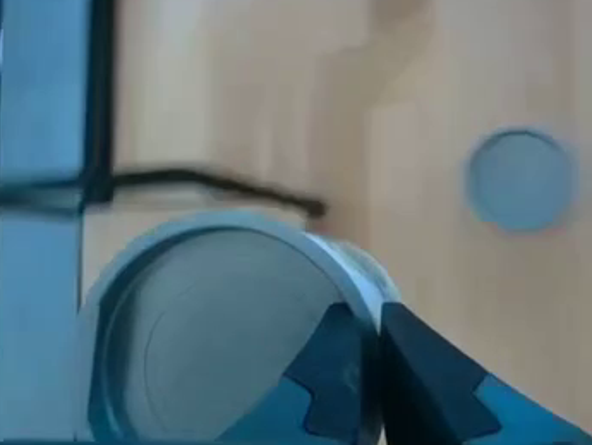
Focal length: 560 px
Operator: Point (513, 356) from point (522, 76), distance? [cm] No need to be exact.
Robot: about 19 cm
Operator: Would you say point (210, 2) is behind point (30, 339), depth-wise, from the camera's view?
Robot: nope
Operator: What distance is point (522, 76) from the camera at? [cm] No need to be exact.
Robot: about 37 cm
